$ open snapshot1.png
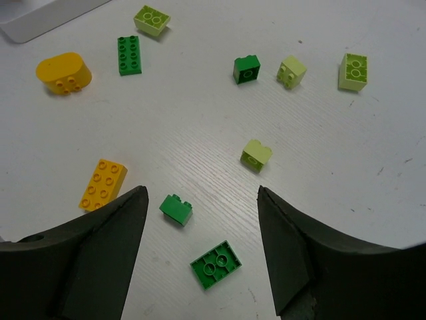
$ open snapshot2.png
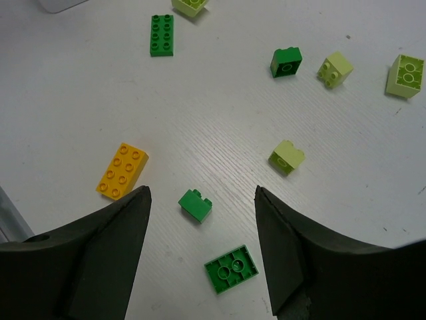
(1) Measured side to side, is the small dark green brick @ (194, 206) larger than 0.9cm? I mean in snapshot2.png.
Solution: yes
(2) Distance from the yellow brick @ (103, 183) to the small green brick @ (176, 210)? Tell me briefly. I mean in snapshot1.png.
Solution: About 9.7cm, straight-line.
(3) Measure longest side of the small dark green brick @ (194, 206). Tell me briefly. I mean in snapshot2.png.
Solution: Estimated 3.3cm.
